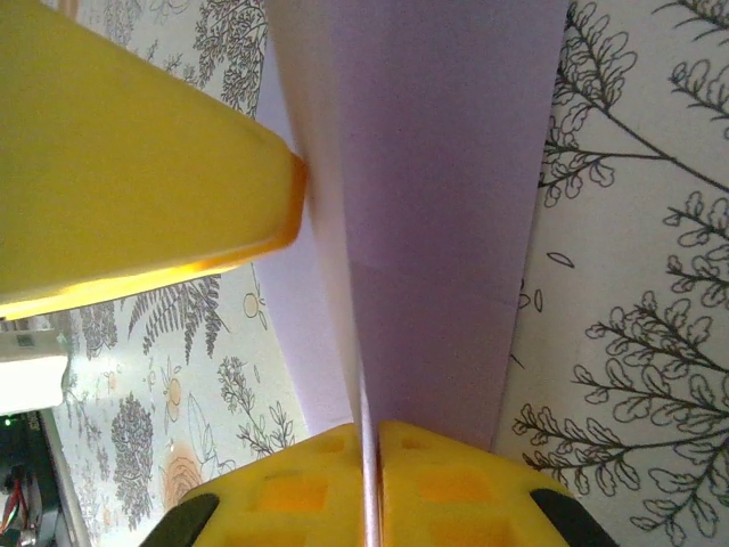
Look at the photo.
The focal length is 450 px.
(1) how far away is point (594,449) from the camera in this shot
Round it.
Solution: Estimated at 7cm.
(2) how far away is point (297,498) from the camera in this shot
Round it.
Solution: Estimated at 7cm.
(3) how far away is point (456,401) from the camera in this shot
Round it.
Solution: Estimated at 9cm.
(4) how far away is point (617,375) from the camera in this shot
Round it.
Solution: Estimated at 7cm.
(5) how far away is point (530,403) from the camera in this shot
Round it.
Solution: Estimated at 8cm.
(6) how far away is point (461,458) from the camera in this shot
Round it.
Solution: Estimated at 7cm.
